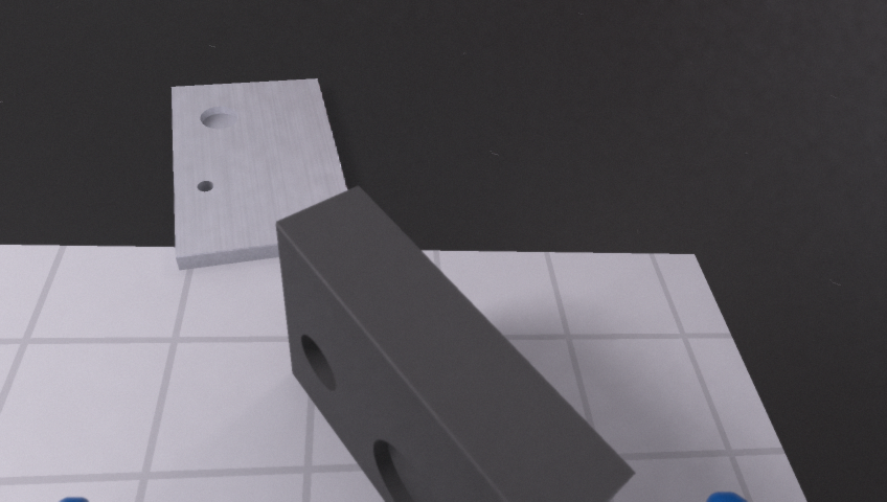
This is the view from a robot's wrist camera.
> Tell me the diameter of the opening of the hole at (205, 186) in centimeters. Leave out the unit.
0.7
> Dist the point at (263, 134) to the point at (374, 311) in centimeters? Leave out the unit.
18.2
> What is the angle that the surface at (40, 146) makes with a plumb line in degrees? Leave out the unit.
90
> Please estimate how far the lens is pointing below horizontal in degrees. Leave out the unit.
49
